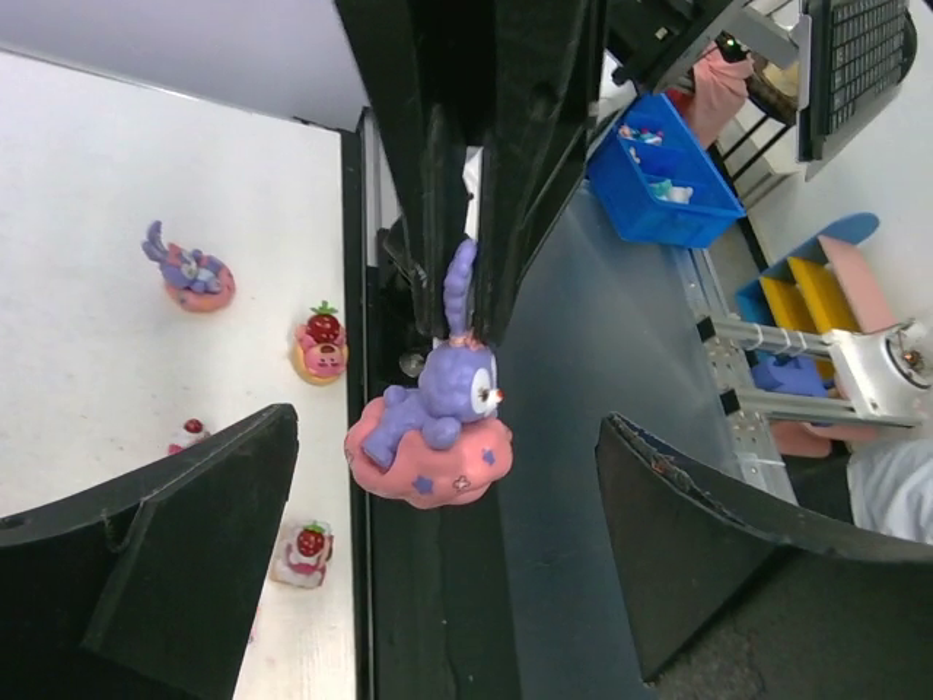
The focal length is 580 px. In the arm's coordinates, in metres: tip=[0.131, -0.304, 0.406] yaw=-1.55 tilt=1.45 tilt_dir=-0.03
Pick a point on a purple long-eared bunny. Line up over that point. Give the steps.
Purple long-eared bunny: at (455, 394)
Where the gripper would land: (382, 488)
Offset right in the picture ≈ 0.015 m
Offset up in the picture ≈ 0.026 m
Picture right, in the arm's axes = (cos(yaw), sin(yaw)) = (cos(-1.55), sin(-1.55)) = (0.021, -1.000)
Picture up, in the arm's axes = (-sin(yaw), cos(yaw)) = (1.000, 0.021)
Move = offset right × picture right + offset up × picture up = 0.015 × (0.021, -1.000) + 0.026 × (1.000, 0.021) = (0.026, -0.014) m
New position = tip + move = (0.131, -0.304) + (0.026, -0.014) = (0.157, -0.318) m
Distance to move = √(0.026² + (-0.014)²) = 0.030 m
Lined up before the move (within 0.02 m)? 0.030 ≥ 0.02, so no
